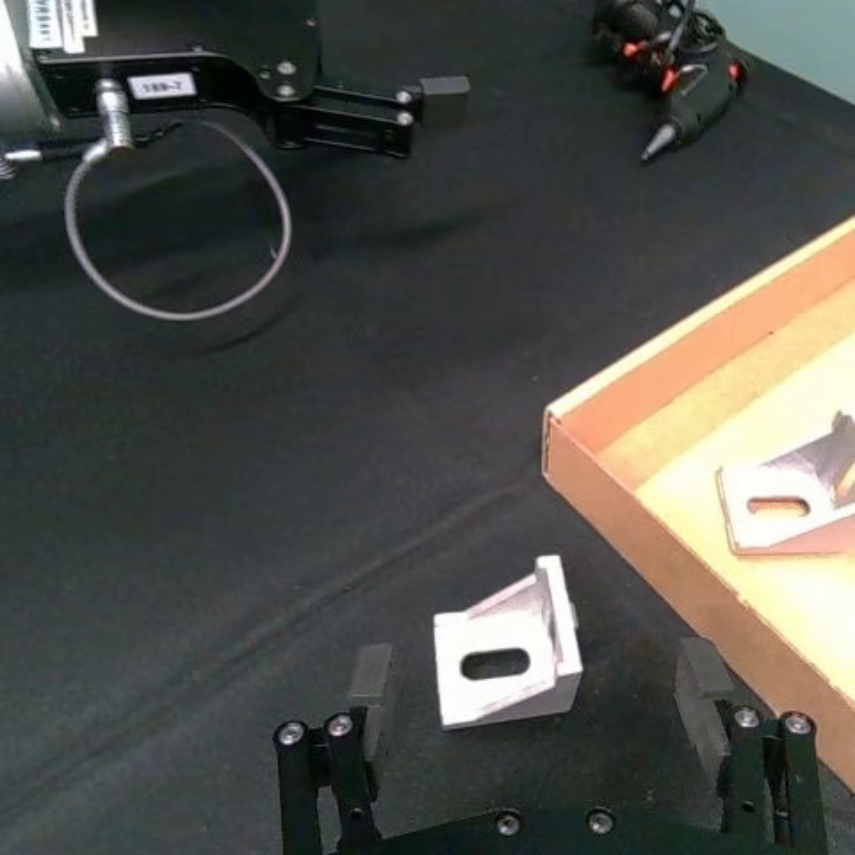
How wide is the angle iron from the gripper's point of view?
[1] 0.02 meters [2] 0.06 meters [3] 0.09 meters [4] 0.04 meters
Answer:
4
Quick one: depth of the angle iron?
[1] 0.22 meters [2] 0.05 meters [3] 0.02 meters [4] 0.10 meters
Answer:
1
